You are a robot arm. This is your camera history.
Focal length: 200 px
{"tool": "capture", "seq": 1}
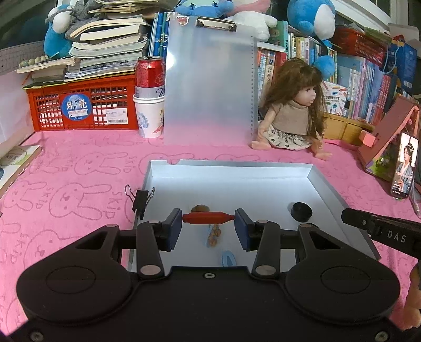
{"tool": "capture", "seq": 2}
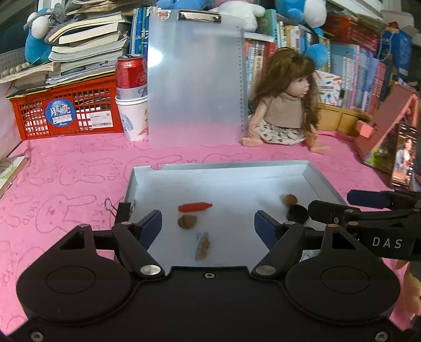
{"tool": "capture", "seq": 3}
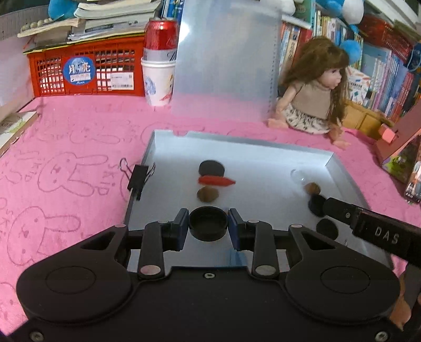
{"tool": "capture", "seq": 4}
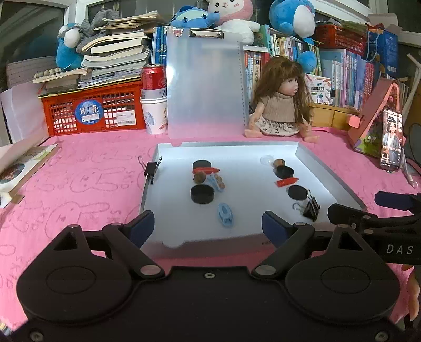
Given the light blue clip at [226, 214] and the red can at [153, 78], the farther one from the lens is the red can.
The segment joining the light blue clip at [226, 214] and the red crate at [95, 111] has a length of 516mm.
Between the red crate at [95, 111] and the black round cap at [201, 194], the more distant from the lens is the red crate.
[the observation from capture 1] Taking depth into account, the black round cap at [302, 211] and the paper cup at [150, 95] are 360mm apart.
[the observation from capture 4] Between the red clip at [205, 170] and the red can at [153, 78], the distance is 273mm.
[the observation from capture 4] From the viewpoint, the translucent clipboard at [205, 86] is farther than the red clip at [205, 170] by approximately 168mm.
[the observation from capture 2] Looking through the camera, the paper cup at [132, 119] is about 384mm away.
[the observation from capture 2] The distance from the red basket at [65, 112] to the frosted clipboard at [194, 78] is 347mm.
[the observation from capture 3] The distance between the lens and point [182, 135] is 273mm.
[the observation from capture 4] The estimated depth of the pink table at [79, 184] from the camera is 300mm.
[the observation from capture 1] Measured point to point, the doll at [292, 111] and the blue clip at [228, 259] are 389mm apart.
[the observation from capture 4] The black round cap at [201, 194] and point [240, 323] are 239mm apart.
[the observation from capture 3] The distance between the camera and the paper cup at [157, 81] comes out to 355mm.
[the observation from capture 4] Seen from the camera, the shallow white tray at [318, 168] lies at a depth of 337mm.
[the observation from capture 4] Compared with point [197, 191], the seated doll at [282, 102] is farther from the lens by 224mm.
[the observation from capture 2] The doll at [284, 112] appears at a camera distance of 431mm.
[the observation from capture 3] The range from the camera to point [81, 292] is 41mm.
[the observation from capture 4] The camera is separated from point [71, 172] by 333mm.
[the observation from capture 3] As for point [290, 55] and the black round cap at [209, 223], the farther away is point [290, 55].
